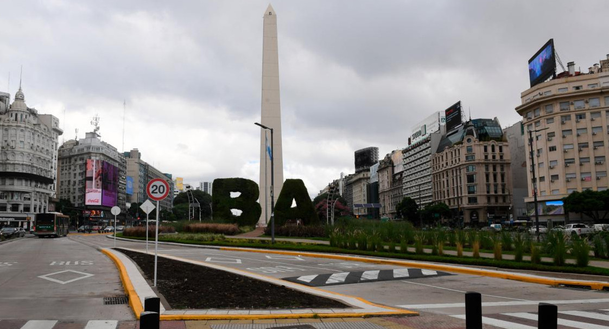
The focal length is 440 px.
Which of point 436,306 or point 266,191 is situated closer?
point 436,306

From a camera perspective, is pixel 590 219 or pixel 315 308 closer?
pixel 315 308

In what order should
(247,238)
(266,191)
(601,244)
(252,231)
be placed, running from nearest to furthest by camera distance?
(601,244) → (247,238) → (252,231) → (266,191)

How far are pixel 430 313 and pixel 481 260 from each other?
9.87 metres

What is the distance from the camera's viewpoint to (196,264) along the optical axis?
658 inches

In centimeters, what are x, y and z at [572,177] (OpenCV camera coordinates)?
(4081, 202, 6631)

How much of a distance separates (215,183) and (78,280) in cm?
3339

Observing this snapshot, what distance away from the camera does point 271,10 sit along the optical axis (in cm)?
5731

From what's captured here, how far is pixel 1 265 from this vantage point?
59.1ft

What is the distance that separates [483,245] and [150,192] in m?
19.6

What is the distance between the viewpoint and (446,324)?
303 inches

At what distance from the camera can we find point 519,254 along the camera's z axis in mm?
17625

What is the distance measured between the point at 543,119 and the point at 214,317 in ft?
242

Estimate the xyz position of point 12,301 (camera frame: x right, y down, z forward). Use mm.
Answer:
(-6488, 3030, 9680)

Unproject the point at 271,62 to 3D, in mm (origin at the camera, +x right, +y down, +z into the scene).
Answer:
(-4269, -13229, 56688)

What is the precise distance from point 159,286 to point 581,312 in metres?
9.71

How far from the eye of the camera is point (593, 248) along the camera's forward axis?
20516 millimetres

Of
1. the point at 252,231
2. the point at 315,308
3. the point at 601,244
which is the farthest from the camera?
the point at 252,231

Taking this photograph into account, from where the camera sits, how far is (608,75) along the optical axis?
6519 cm

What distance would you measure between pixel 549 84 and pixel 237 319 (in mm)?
74486

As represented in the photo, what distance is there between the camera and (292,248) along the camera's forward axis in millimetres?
25969

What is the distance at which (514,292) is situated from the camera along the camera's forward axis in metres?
11.7

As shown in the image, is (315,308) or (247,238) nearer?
(315,308)
